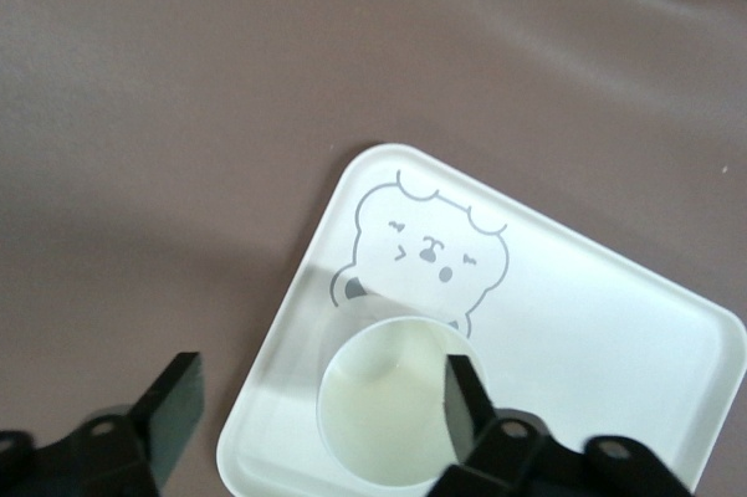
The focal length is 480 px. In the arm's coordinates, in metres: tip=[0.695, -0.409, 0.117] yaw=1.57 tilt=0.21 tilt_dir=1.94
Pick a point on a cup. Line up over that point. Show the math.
Cup: pixel (392, 437)
Spot straight below the gripper: (296, 311)
Offset right in the image: about 0.038 m
Offset up in the image: about -0.047 m
Image right, in the arm's axes = (cos(yaw), sin(yaw)) = (cos(1.57), sin(1.57)) = (0.001, 1.000)
Image up, in the arm's axes = (-sin(yaw), cos(yaw)) = (-1.000, 0.001)
Move = offset right * image right + offset up * image up = 0.038 * (0.001, 1.000) + (-0.047) * (-1.000, 0.001) = (0.047, 0.038) m
New position = tip + move = (0.695, -0.409) + (0.047, 0.038) = (0.742, -0.371) m
Length of the move = sqrt(0.047^2 + 0.038^2) = 0.060 m
Already lined up (within 0.02 m)? 0.060 >= 0.02, so no
